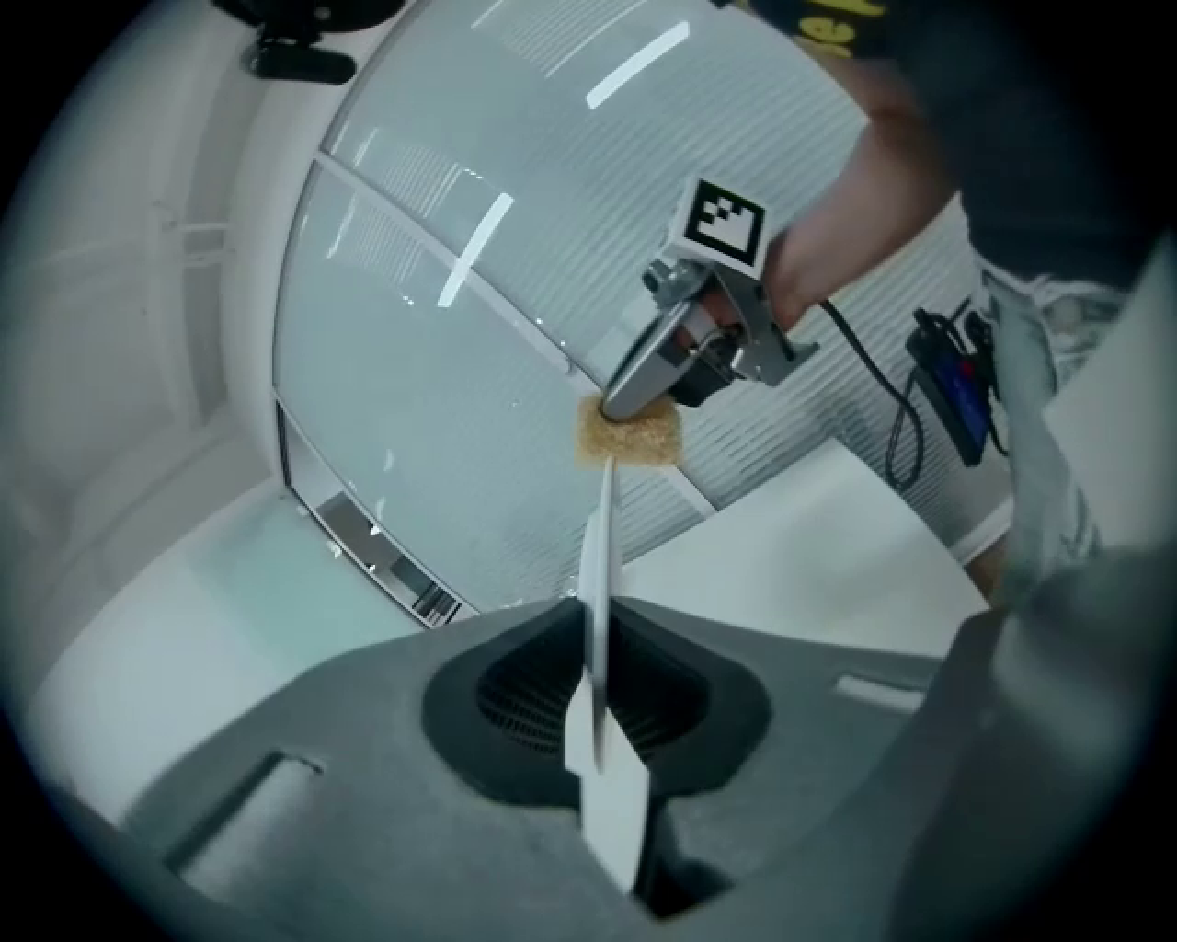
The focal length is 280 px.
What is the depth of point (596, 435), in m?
0.218
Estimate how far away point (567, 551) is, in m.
0.782
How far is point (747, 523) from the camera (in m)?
0.439
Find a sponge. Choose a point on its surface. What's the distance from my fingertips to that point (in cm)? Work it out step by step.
Where the fingertips would meet: pixel (606, 590), depth ≈ 11.0 cm
Sponge: pixel (631, 433), depth ≈ 21.4 cm
Forward = object depth - fingertip depth = 21.4 - 11.0 = 10.4 cm
Right of the fingertips ≈ 2.7 cm
Down from the fingertips ≈ -7.7 cm
Distance = √(forward² + right² + down²) = √(10.4² + 2.7² + (-7.7)²) = 13.2 cm
